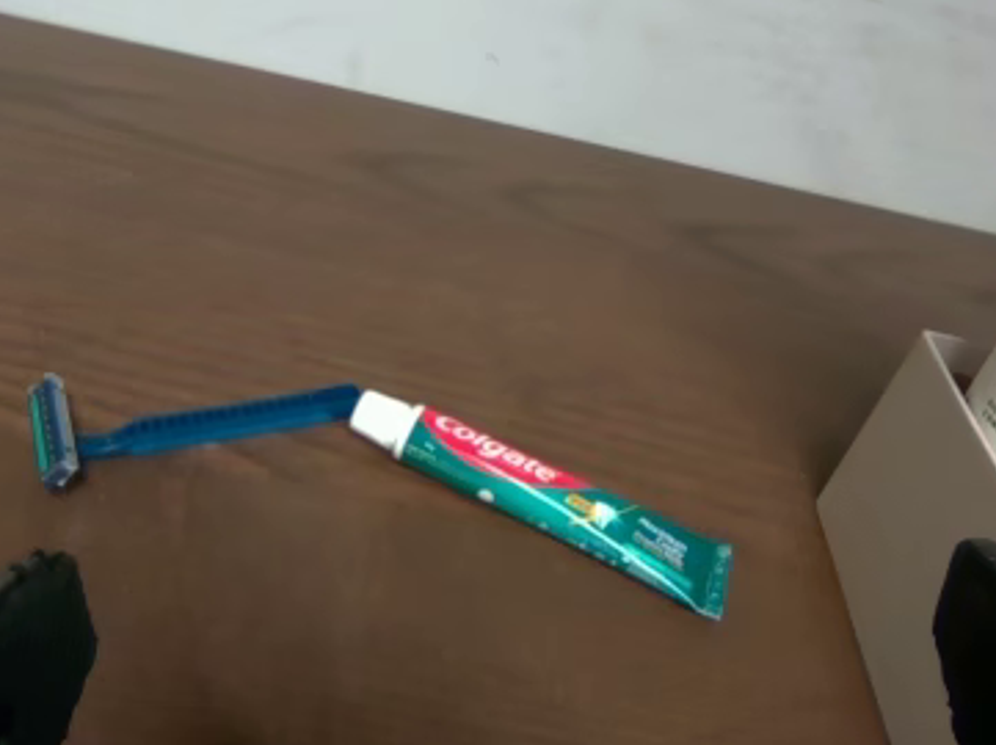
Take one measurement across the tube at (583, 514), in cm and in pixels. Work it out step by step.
Real size ≈ 14.5 cm
Opposite edges: (359, 402), (724, 584)
Size in pixels = sqrt((724 - 359)^2 + (584 - 402)^2) = 408 px
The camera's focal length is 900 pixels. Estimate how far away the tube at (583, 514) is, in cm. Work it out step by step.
Distance = focal length * real size / size in pixels = 900 * 14.5 / 408 = 32.0 cm
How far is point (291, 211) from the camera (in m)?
0.465
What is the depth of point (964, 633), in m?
0.090
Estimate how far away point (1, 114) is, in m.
0.477
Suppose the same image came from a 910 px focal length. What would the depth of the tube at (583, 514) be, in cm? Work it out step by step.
Distance = focal length * real size / size in pixels = 910 * 14.5 / 408 = 32.3 cm
